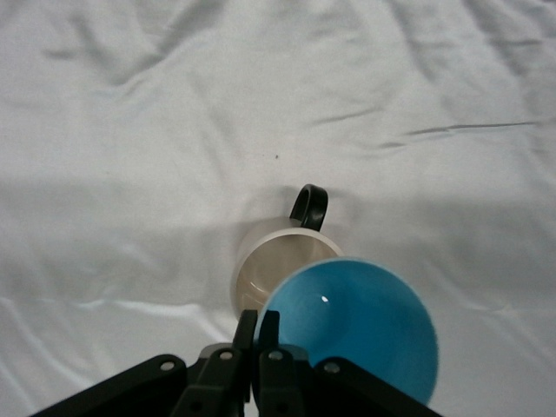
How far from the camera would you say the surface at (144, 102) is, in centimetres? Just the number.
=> 30.3
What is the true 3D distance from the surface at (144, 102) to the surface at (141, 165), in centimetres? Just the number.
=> 5.6
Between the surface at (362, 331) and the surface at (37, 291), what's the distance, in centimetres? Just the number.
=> 30.4
